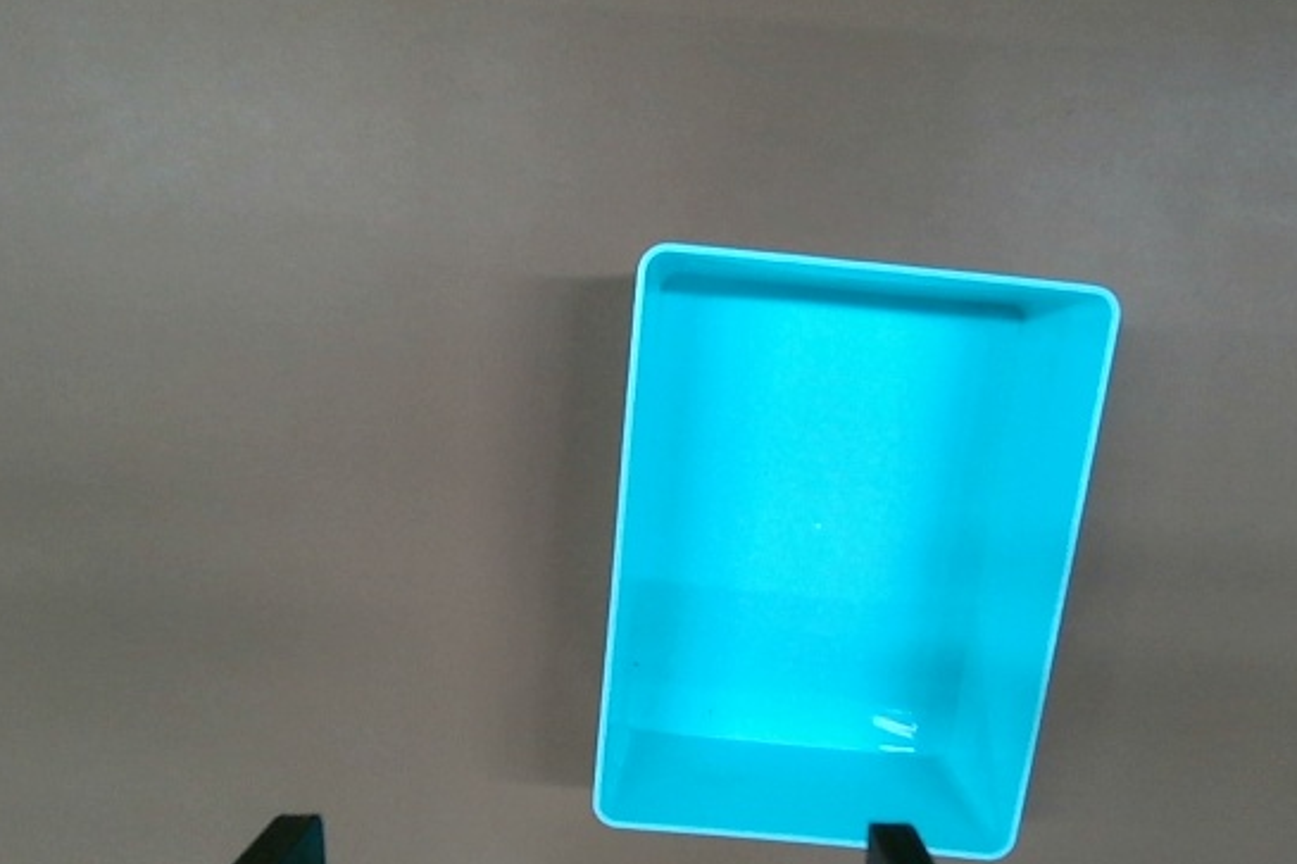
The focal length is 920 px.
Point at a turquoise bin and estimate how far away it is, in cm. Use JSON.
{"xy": [857, 441], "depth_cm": 54.1}
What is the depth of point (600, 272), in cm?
51.9
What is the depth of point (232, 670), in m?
0.57
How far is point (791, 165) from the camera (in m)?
0.51
